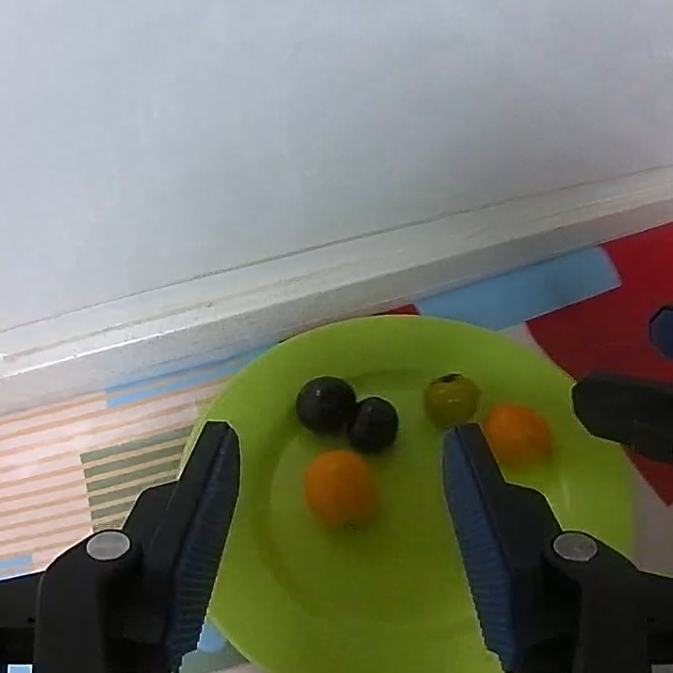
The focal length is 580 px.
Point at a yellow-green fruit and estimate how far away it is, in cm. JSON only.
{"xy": [452, 399], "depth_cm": 28.5}
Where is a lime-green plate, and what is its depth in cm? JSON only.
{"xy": [405, 632], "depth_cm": 21.3}
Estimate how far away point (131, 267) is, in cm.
28.5
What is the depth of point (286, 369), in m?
0.31
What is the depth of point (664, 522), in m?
0.25
